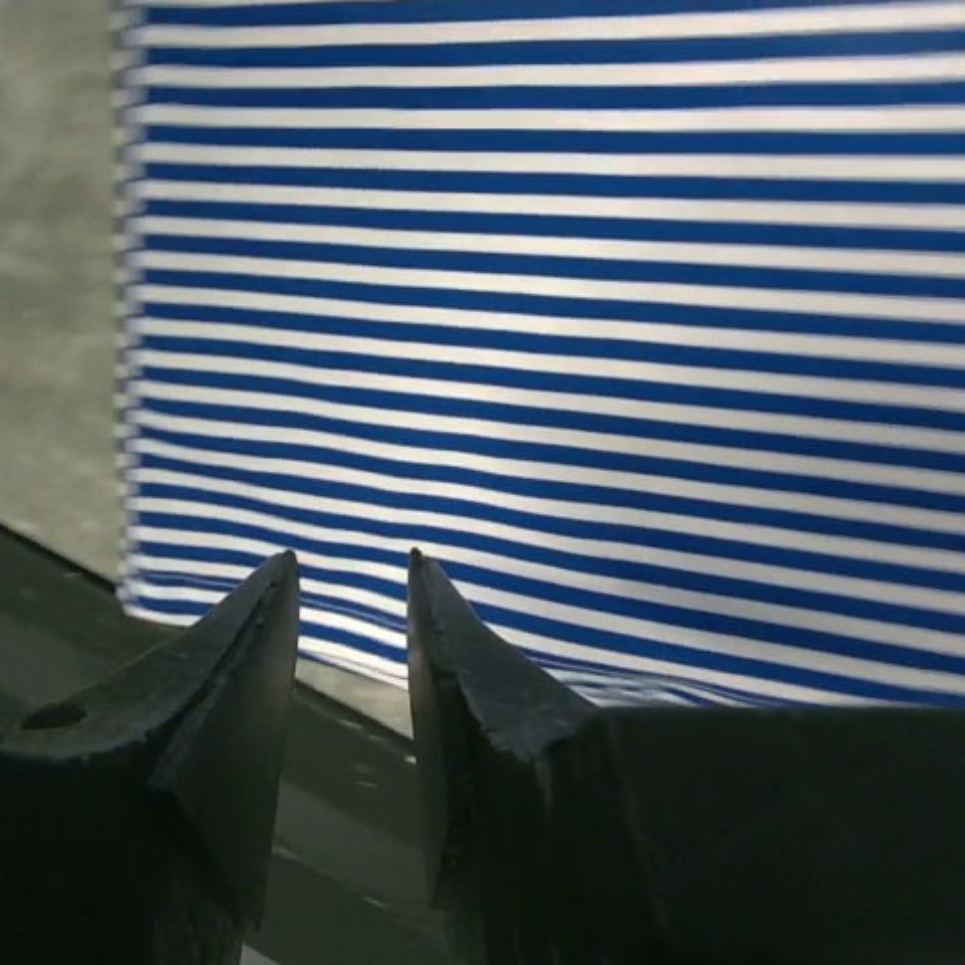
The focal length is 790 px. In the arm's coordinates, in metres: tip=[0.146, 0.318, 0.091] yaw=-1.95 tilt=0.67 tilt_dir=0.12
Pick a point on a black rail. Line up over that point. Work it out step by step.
Black rail: pixel (344, 807)
Spot straight below the gripper: (464, 464)
Gap right in the picture ~ -0.038 m
Gap up in the picture ~ -0.125 m
Picture right, in the arm's axes = (cos(yaw), sin(yaw)) = (cos(-1.95), sin(-1.95)) = (-0.370, -0.929)
Picture up, in the arm's axes = (-sin(yaw), cos(yaw)) = (0.929, -0.370)
Move = gap right * picture right + gap up * picture up = -0.038 * (-0.370, -0.929) + (-0.125) * (0.929, -0.370) = (-0.102, 0.082) m
New position = tip + move = (0.146, 0.318) + (-0.102, 0.082) = (0.044, 0.400) m
Length of the move = sqrt((-0.102)**2 + 0.082**2) = 0.131 m
Lined up before the move (within 0.02 m)? 0.131 >= 0.02, so no
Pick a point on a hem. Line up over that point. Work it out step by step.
Hem: pixel (604, 680)
Spot straight below the gripper: (464, 464)
Gap right in the picture ~ 0.042 m
Gap up in the picture ~ -0.061 m
Picture right, in the arm's axes = (cos(yaw), sin(yaw)) = (cos(-1.95), sin(-1.95)) = (-0.370, -0.929)
Picture up, in the arm's axes = (-sin(yaw), cos(yaw)) = (0.929, -0.370)
Move = gap right * picture right + gap up * picture up = 0.042 * (-0.370, -0.929) + (-0.061) * (0.929, -0.370) = (-0.072, -0.016) m
New position = tip + move = (0.146, 0.318) + (-0.072, -0.016) = (0.074, 0.302) m
Length of the move = sqrt((-0.072)**2 + (-0.016)**2) = 0.074 m
Lined up before the move (within 0.02 m)? 0.074 >= 0.02, so no
